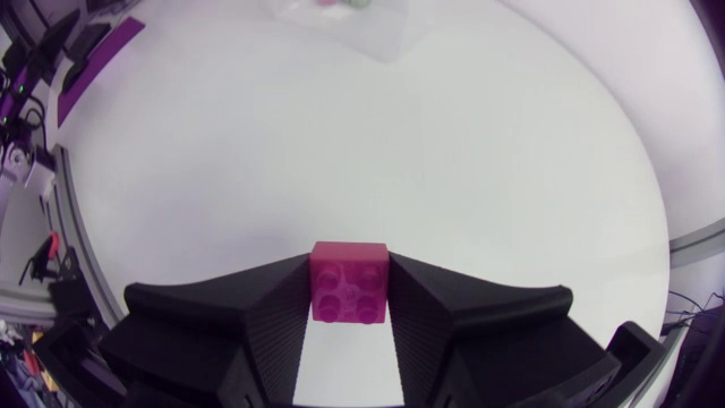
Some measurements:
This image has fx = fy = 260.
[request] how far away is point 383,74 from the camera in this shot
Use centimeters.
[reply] About 29.7 cm.
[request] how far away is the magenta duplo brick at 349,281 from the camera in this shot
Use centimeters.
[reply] About 9.4 cm.
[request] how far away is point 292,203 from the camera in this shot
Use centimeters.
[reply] About 24.1 cm.
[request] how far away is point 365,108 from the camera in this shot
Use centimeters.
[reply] About 27.8 cm.
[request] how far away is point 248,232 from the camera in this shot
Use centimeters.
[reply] About 23.1 cm.
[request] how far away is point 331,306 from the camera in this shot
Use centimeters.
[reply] About 9.4 cm.
